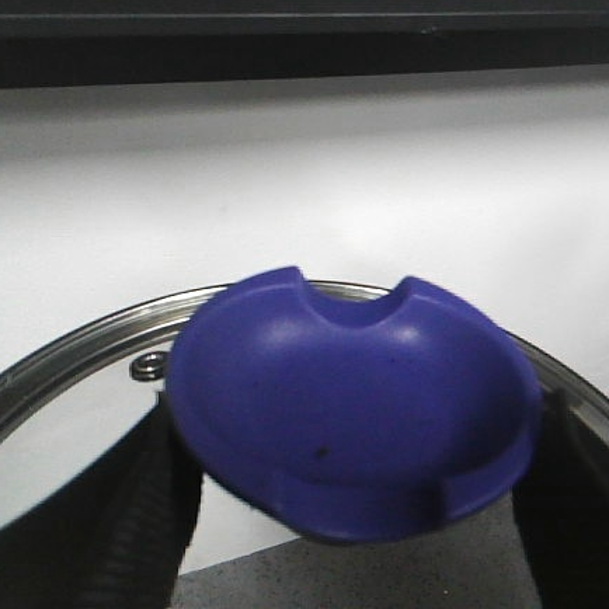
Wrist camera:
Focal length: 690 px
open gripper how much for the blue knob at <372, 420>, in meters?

0.054 m

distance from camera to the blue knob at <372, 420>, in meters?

0.117 m

